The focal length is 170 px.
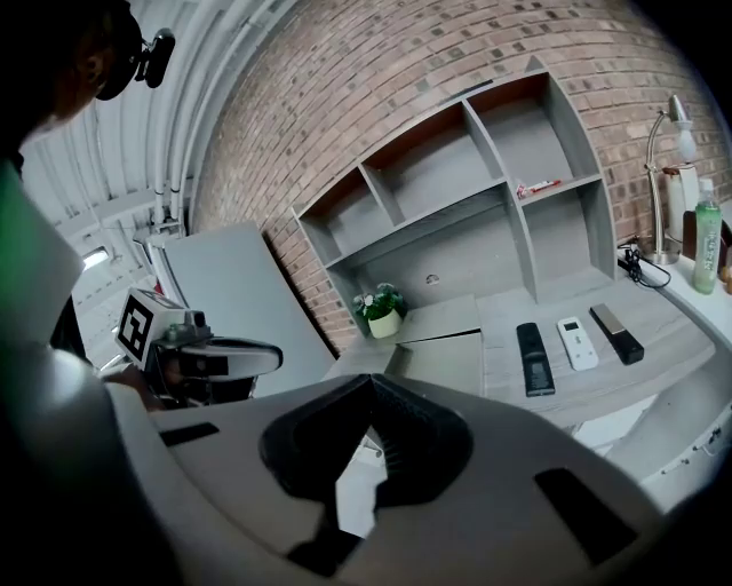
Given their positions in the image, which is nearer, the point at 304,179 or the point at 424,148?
the point at 424,148

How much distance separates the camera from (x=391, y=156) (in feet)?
1.443

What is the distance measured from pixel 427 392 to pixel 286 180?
969mm

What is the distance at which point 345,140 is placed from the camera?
0.518 meters

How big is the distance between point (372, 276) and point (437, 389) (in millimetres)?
655

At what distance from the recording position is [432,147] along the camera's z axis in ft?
1.362

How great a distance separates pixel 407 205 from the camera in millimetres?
535

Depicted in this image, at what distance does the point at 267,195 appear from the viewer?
805 mm

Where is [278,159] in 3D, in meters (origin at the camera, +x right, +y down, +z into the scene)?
(-0.449, -0.655, 0.674)

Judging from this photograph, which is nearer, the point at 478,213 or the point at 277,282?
the point at 478,213

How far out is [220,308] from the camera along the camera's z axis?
626 mm

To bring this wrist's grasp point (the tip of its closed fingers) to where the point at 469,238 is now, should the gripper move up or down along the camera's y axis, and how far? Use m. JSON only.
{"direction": "up", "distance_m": 0.223}

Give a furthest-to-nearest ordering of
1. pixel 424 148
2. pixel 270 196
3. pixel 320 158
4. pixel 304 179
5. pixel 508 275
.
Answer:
pixel 270 196
pixel 304 179
pixel 320 158
pixel 508 275
pixel 424 148

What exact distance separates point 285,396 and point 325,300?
900mm

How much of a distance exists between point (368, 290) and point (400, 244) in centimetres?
26.5

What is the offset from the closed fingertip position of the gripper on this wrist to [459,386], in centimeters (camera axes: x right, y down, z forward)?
(18.6, 13.5, 18.9)

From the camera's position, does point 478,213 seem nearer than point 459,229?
Yes

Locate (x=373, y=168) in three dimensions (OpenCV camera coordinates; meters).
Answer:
(0.013, -0.383, 0.471)

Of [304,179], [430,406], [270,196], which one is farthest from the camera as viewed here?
[270,196]

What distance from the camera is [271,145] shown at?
2.138ft

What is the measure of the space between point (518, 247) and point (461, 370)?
38.9 cm

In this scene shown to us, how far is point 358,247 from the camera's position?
21.00 inches

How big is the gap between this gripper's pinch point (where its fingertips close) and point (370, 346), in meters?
0.550

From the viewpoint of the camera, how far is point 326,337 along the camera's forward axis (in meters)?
1.110

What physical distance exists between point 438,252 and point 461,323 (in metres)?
0.262

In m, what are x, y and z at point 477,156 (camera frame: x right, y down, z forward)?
(0.312, -0.392, 0.373)

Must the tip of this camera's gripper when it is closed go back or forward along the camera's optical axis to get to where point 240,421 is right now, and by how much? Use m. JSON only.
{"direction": "back", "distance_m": 0.063}
